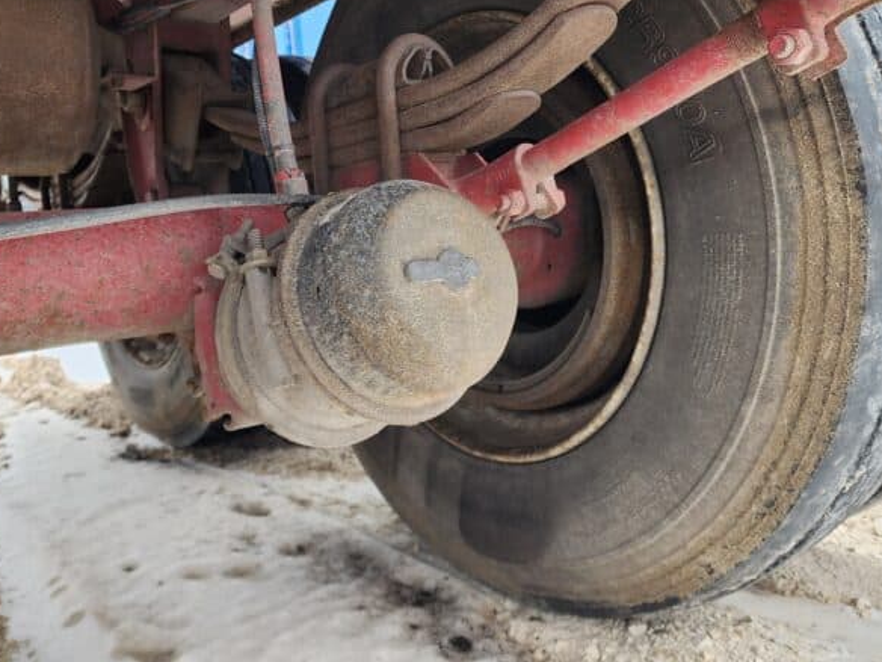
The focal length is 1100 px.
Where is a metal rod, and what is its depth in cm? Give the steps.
Position in the image: (618, 114)
Edges: (470, 198), (760, 32)
Apparent size = sqrt((760 - 470)^2 + (198 - 32)^2) = 334 px
Real size ≈ 35.2 cm
Distance from the camera = focal length * real size / apparent size = 1100 * 35.2 / 334 = 115.9 cm
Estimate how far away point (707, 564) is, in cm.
129.7
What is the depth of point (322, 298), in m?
1.106
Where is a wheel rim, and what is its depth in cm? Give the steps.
Position in the image: (588, 328)
Edges: (552, 455), (597, 65)
Apparent size = sqrt((597 - 552)^2 + (455 - 65)^2) = 393 px
Real size ≈ 53.2 cm
Distance from the camera = focal length * real size / apparent size = 1100 * 53.2 / 393 = 148.9 cm
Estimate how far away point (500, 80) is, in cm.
126.0
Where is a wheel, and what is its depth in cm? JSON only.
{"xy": [680, 283], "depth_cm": 132.2}
